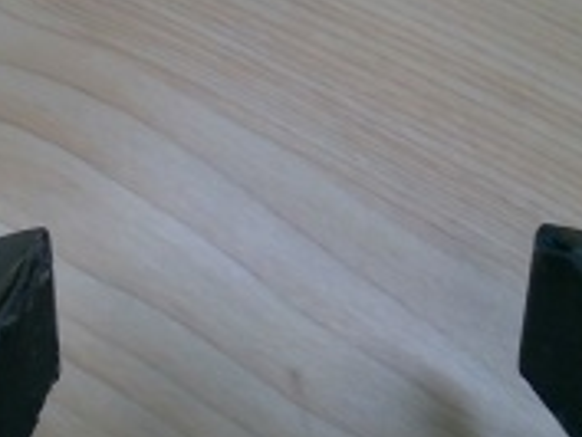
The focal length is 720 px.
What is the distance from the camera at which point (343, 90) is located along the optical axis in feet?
0.494

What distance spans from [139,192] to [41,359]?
0.184ft

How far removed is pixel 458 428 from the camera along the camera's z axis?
119mm

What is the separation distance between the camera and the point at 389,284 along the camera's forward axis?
0.130 m

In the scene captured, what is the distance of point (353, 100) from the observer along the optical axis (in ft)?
0.490

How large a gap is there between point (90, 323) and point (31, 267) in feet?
0.136

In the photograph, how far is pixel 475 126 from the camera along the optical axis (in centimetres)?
14.8

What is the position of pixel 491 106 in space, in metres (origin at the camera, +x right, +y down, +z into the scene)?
(0.041, -0.023, 0.151)

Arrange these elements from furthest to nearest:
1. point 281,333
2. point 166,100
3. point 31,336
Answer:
point 166,100
point 281,333
point 31,336

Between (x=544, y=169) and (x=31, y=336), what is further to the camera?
(x=544, y=169)

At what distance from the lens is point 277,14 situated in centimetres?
16.0

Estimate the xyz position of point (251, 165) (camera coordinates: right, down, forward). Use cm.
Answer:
(-0.8, -1.0, 14.0)

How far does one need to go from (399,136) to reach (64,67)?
0.072m

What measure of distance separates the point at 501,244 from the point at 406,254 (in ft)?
0.059

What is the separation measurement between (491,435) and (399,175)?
50 mm

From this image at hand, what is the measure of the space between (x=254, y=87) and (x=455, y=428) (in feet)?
0.253

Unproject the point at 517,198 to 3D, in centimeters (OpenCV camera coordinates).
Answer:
(4.3, -0.4, 14.1)

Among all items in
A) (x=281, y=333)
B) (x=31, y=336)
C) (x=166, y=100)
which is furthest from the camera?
(x=166, y=100)

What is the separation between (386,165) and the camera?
0.142 metres

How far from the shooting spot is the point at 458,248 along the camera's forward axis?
5.30 inches

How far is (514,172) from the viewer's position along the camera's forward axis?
14.3 centimetres
